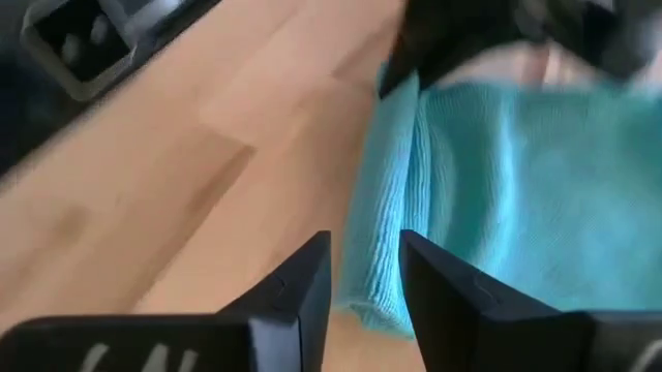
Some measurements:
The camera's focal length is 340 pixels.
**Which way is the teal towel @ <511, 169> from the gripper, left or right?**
Right

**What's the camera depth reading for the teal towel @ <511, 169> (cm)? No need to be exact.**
Approx. 17 cm

